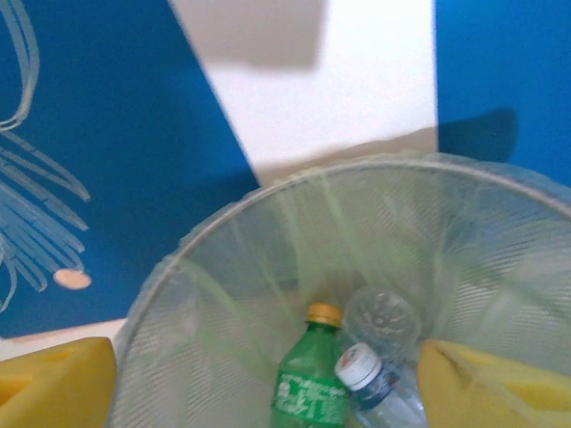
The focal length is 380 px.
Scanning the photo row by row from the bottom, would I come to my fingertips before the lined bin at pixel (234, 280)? yes
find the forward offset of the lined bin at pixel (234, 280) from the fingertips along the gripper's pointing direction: around 16.0cm
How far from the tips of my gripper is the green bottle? around 22.3cm
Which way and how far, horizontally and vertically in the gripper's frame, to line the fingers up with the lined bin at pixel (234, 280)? left 2.2cm, down 9.1cm
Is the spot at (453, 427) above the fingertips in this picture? no
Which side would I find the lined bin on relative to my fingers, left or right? left
